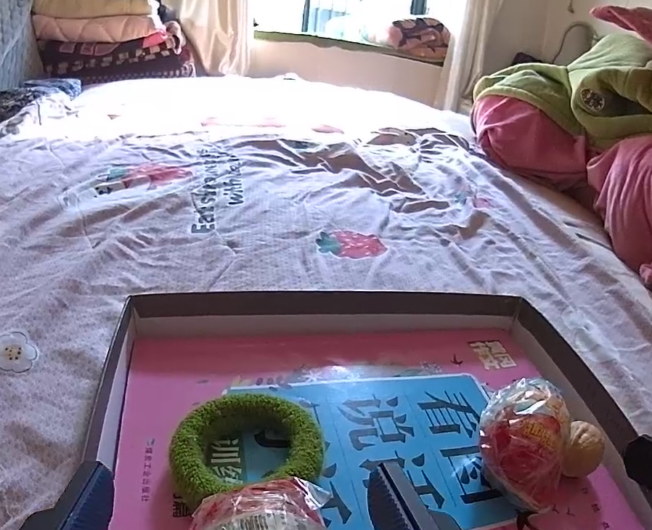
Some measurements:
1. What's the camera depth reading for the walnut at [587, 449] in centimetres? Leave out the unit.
20.6
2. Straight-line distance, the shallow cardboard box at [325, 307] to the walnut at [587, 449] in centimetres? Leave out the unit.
19.3
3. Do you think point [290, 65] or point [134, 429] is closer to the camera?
point [134, 429]
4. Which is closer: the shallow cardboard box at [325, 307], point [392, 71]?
shallow cardboard box at [325, 307]
